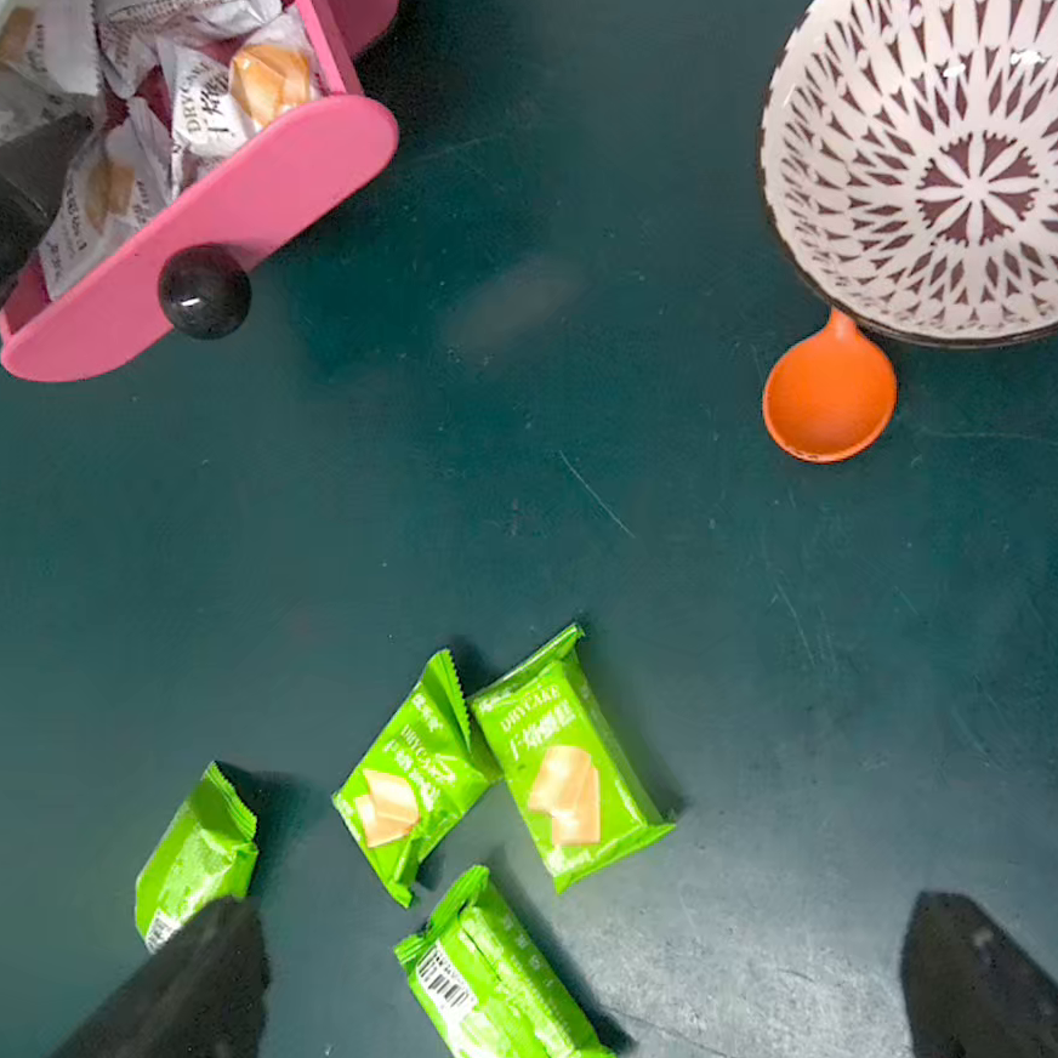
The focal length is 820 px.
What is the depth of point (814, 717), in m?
0.270
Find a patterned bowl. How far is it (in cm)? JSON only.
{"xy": [1007, 86], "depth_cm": 24.6}
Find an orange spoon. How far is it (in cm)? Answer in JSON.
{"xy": [829, 399], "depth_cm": 27.4}
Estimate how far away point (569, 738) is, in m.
0.285
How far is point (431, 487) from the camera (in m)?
0.339
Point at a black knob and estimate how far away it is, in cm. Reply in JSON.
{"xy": [206, 288], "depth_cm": 27.9}
